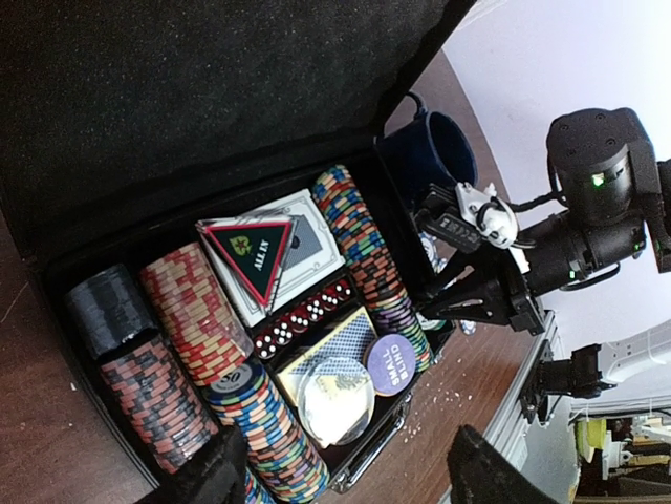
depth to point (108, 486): 0.141 m
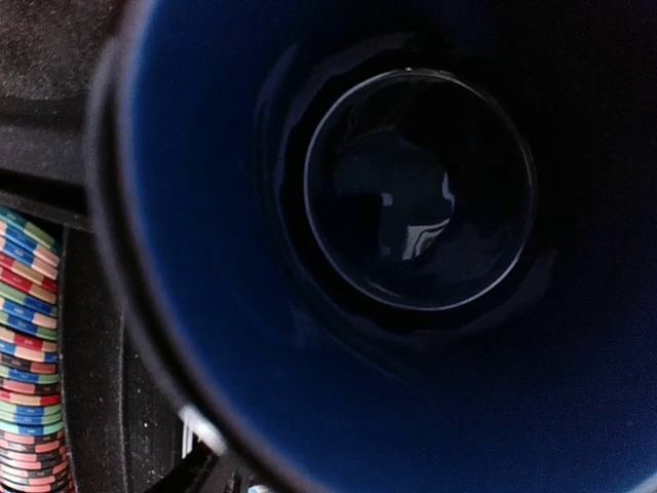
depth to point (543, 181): 0.091 m
